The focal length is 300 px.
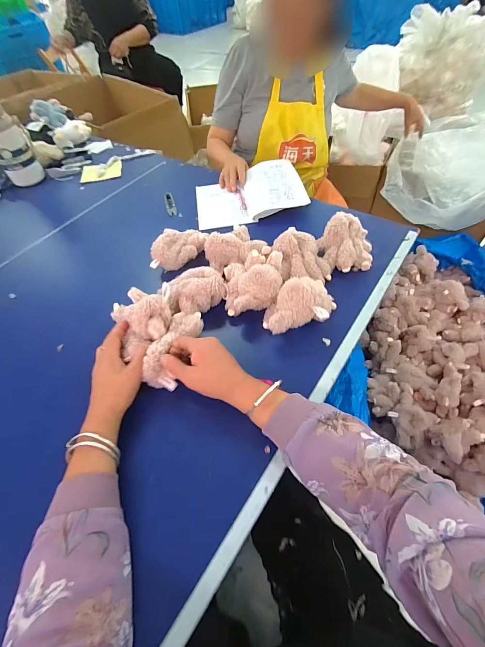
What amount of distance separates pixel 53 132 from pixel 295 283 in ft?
3.63

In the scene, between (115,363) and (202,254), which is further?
(202,254)

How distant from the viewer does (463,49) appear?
1390mm

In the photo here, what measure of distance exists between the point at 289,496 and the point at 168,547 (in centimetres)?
19.6

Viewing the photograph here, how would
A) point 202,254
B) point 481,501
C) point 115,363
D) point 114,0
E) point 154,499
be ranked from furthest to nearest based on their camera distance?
point 114,0
point 481,501
point 202,254
point 115,363
point 154,499

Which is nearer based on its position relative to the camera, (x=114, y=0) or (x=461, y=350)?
(x=461, y=350)

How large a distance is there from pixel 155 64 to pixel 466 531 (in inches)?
101.56

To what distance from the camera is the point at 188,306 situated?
52.2 cm

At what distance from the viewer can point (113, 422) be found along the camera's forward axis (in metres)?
0.41

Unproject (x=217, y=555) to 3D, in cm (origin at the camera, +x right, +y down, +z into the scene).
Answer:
(-2.9, 26.7, 34.6)

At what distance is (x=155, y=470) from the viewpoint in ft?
1.32

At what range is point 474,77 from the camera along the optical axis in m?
1.48

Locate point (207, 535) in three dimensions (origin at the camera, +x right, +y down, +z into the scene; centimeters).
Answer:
(-4.1, 25.2, 35.8)

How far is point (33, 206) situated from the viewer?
35.43 inches

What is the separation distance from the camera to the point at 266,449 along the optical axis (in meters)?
0.41

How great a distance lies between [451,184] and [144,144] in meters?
1.30

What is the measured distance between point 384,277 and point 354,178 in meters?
1.05

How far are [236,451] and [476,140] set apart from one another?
1.38 metres

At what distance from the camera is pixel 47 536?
31.0cm

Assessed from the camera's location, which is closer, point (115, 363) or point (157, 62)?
point (115, 363)

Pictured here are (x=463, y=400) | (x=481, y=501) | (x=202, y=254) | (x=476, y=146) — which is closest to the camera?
(x=202, y=254)

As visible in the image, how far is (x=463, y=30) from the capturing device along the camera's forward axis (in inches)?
53.49

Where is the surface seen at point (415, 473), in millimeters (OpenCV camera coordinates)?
(178, 153, 308)
